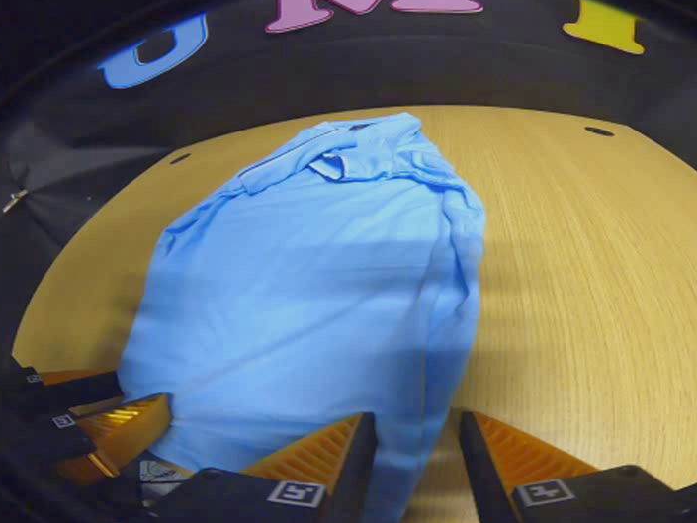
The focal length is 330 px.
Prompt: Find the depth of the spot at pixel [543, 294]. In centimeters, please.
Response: 17.7

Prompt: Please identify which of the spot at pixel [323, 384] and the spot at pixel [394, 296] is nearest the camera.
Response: spot at pixel [323, 384]

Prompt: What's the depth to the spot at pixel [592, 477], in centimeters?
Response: 4.8

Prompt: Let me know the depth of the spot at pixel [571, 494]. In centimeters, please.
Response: 4.3

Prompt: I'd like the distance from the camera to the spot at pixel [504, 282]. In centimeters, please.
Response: 19.2

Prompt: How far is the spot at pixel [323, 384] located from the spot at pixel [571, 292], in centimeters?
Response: 17.6

